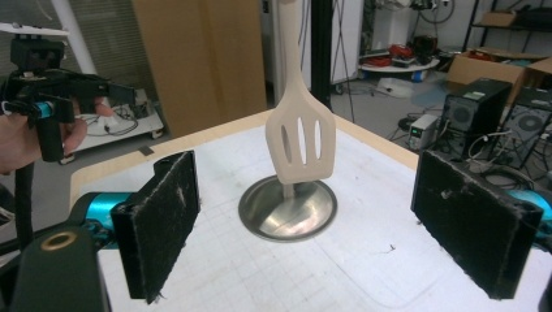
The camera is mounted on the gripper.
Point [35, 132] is 6.0 in above the table.
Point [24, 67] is 9.1 in above the table.
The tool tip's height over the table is 8.8 in.
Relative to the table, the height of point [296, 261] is 0.0 in.
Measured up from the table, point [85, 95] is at 7.2 in.
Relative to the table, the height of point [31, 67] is 9.0 in.
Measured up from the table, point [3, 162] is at 4.9 in.
